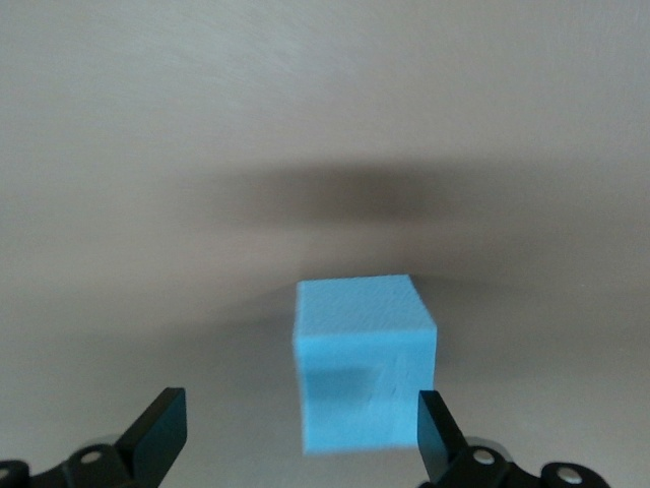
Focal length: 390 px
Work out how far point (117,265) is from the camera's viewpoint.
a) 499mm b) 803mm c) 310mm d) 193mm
d

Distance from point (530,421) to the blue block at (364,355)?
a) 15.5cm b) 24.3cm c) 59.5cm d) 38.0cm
a

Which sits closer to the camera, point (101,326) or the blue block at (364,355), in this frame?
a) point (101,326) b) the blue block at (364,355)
b

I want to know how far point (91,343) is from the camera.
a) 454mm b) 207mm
b

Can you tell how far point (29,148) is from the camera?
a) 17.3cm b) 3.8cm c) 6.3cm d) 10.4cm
a

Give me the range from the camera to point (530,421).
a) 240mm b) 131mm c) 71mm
a

